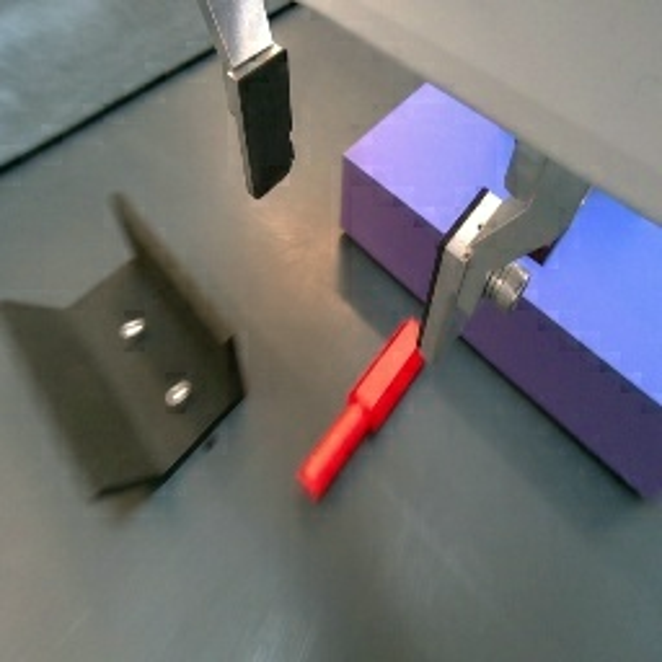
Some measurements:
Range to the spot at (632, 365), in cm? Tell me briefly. The distance from the camera to the spot at (632, 365) is 19.8 centimeters.
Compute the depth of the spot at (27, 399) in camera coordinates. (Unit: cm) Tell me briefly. The distance from the camera to the spot at (27, 399) is 24.4 centimeters.
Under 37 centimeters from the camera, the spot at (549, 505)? Yes.
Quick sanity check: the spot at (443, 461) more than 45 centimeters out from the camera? No.
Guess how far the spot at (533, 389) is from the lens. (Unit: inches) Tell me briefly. The range from the camera to the spot at (533, 389) is 9.5 inches.
